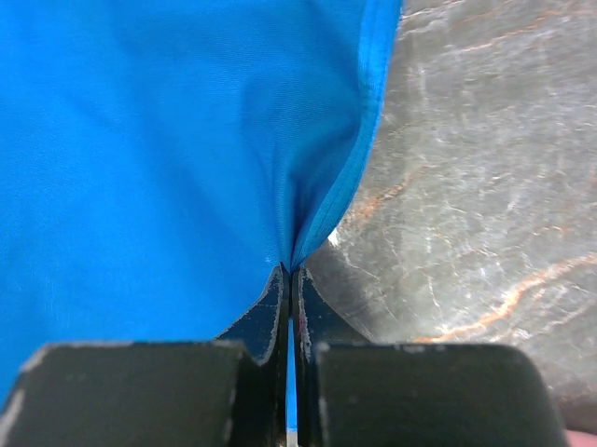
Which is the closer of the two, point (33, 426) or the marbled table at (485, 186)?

Point (33, 426)

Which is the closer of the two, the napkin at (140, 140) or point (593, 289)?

The napkin at (140, 140)

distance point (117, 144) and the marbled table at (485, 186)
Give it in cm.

19.3 centimetres

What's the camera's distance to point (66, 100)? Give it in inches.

6.8 inches

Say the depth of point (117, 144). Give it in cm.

18.2 centimetres

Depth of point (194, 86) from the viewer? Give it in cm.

17.5 centimetres

